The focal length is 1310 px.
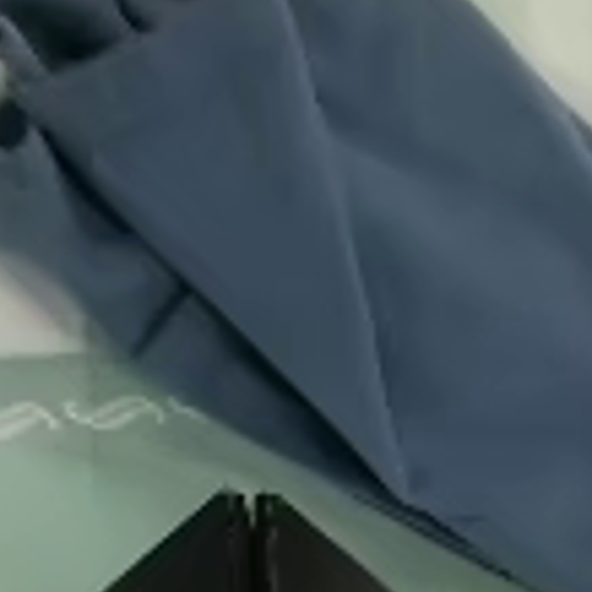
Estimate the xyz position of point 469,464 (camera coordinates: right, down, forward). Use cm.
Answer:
(5.8, 5.6, 43.6)

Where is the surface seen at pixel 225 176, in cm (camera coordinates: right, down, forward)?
(-2.1, -3.5, 38.4)

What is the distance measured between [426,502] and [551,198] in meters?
0.117

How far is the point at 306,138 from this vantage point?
15.57 inches

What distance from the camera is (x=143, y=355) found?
385mm

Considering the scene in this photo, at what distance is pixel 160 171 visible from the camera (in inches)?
14.79

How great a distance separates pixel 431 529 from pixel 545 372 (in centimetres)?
6.8

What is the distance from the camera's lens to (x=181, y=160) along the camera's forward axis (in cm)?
37.8

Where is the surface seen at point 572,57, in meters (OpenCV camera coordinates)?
(0.106, -0.092, 0.506)

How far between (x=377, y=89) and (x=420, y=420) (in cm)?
10.9

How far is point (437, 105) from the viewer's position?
439 millimetres

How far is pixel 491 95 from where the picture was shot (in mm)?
447

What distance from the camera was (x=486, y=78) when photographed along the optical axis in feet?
1.464

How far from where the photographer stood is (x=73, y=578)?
0.366 metres

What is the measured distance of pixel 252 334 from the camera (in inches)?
15.37

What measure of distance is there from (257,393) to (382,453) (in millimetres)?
44

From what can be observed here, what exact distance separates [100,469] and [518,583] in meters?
0.171

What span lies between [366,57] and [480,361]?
10.7 centimetres
